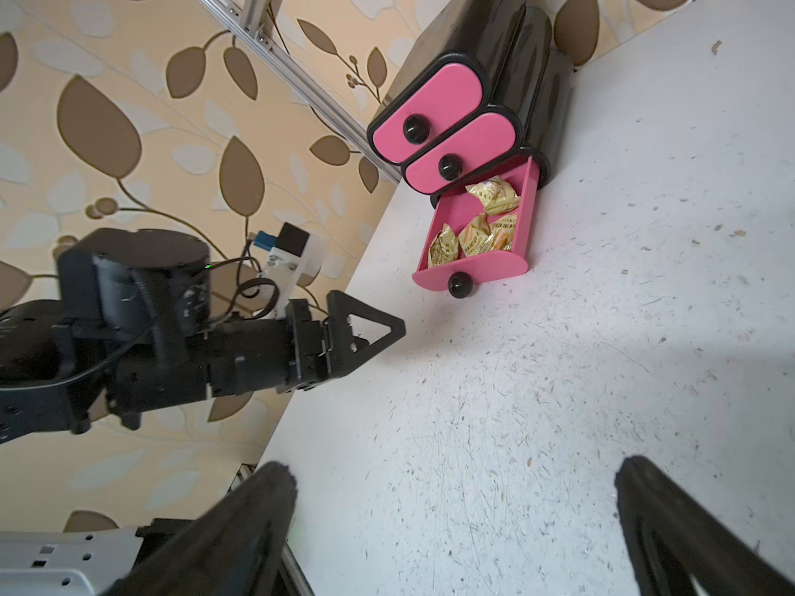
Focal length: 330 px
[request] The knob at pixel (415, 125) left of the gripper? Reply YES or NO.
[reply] YES.
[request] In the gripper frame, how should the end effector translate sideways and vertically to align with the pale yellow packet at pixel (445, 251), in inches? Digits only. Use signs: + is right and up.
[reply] (-0.2, -2.7)
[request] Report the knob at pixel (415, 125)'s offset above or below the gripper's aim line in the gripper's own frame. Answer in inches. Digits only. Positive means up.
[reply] 3.0
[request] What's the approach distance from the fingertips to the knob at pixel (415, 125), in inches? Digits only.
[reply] 14.4
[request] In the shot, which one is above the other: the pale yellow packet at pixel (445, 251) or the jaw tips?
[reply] The pale yellow packet at pixel (445, 251).
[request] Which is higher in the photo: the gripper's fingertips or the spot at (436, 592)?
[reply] The gripper's fingertips.
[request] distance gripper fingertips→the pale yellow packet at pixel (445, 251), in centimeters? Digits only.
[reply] 37.3
